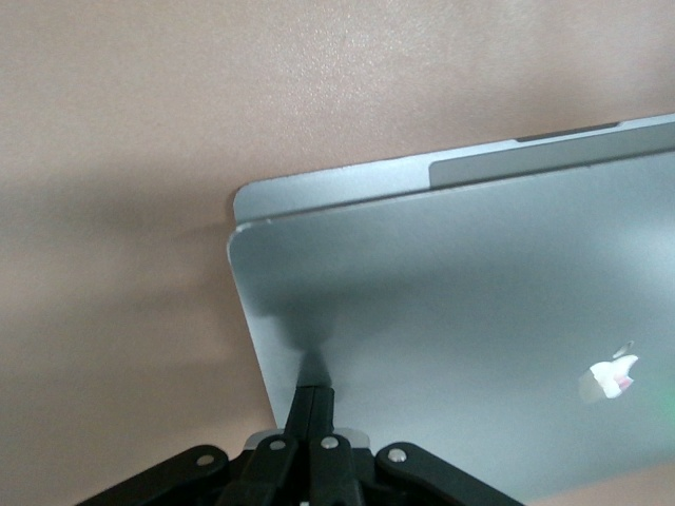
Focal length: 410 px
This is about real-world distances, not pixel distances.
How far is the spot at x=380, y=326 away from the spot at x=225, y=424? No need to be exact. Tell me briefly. Estimated: 9 cm.
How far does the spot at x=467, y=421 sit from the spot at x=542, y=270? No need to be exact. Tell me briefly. Roughly 9 cm in a straight line.
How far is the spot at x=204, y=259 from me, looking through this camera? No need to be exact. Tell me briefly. The depth is 18 cm.
